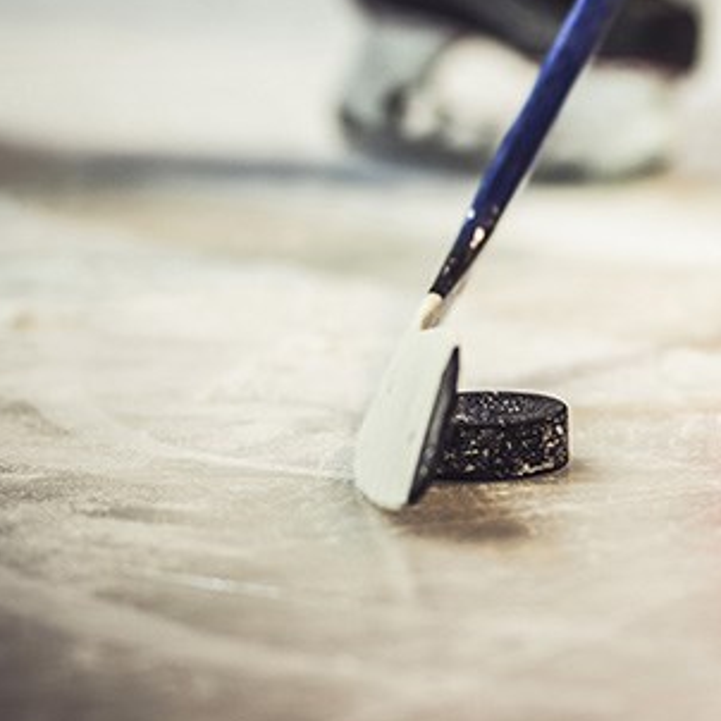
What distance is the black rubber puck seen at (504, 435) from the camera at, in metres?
Roughly 2.128 metres from the viewpoint.
